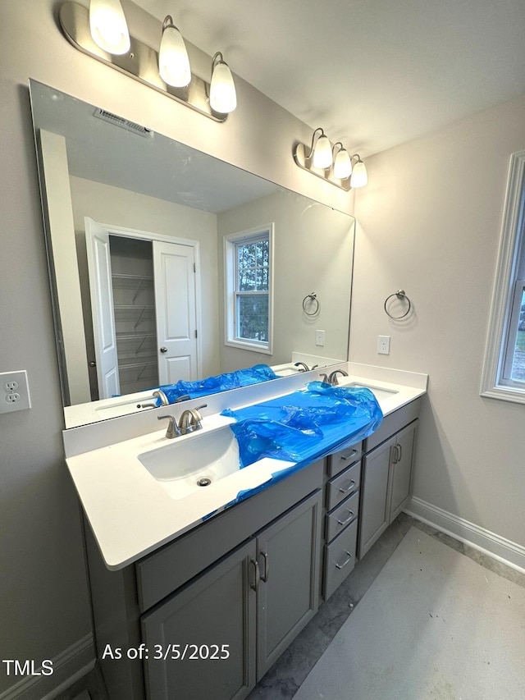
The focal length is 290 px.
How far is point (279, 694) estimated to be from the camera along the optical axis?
1.09m

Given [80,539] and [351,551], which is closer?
[80,539]

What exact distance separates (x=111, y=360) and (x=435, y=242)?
190 cm

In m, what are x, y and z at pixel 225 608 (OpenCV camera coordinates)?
(-0.11, 0.77, 0.86)

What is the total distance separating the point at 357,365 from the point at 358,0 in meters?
1.85

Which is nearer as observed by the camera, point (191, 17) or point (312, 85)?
point (191, 17)

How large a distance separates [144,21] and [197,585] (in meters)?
1.84

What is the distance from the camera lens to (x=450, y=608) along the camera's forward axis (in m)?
1.42

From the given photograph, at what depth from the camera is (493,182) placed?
1550 mm

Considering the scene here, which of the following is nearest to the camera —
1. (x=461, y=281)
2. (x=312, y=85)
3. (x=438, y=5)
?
(x=438, y=5)

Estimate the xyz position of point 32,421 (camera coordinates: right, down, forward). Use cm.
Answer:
(-76, 24, 96)

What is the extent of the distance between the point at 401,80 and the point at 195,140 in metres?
1.00

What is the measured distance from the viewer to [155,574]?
69 cm

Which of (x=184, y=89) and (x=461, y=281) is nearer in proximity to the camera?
(x=184, y=89)

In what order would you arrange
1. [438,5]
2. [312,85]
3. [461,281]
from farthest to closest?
1. [461,281]
2. [312,85]
3. [438,5]

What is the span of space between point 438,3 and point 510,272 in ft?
3.93

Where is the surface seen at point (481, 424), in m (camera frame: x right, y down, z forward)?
(1.29, 0.44, 1.71)

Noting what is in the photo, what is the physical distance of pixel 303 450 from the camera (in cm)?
107

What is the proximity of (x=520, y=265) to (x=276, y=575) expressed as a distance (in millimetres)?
1926

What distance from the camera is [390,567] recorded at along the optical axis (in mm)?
1636

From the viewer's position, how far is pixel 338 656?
1.22 meters

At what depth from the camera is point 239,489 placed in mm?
855

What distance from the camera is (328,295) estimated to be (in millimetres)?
2070
